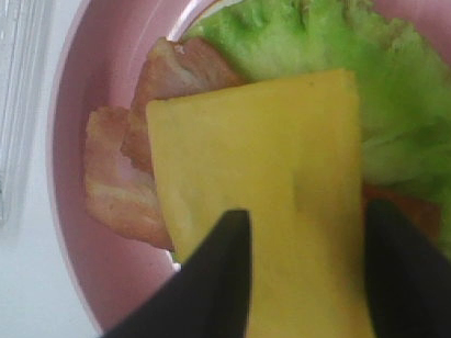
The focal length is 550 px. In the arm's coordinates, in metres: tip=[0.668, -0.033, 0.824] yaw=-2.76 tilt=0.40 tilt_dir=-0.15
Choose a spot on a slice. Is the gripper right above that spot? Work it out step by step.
Slice: pixel (269, 147)
Spot straight below the gripper: (301, 241)
Gap right in the image ≈ -0.009 m
Gap up in the image ≈ 0.020 m
Image right, in the arm's axes = (cos(yaw), sin(yaw)) = (cos(-2.76), sin(-2.76)) = (-0.928, -0.372)
Image up, in the arm's axes = (-sin(yaw), cos(yaw)) = (0.372, -0.928)
Move = gap right * image right + gap up * image up = -0.009 * (-0.928, -0.372) + 0.020 * (0.372, -0.928) = (0.016, -0.015) m
Target = tip + move = (0.668, -0.033) + (0.016, -0.015) = (0.684, -0.048) m
Distance to move = sqrt(0.016^2 + (-0.015)^2) = 0.022 m
Lined up (within 0.02 m)? 0.022 >= 0.02, so no
